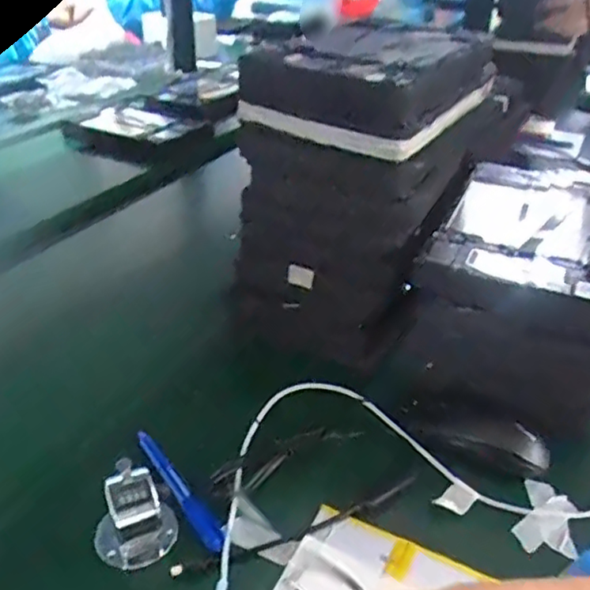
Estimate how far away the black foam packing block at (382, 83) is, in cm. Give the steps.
Opposite edges: (240, 60), (493, 86)
Real size parallel to the image plane ≈ 23.0 cm
Apparent size = √((493 - 240)² + (86 - 60)²) = 254 px
Focal length ≈ 620 px
Distance from the camera = focal length × real size / apparent size = 620 × 23.0 / 254 = 56.1 cm
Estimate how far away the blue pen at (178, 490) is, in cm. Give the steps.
Opposite edges: (141, 430), (220, 553)
Real size parallel to the image plane ≈ 10.7 cm
Apparent size = √((220 - 141)² + (553 - 430)²) = 146 px
Distance from the camera = focal length × real size / apparent size = 620 × 10.7 / 146 = 45.4 cm
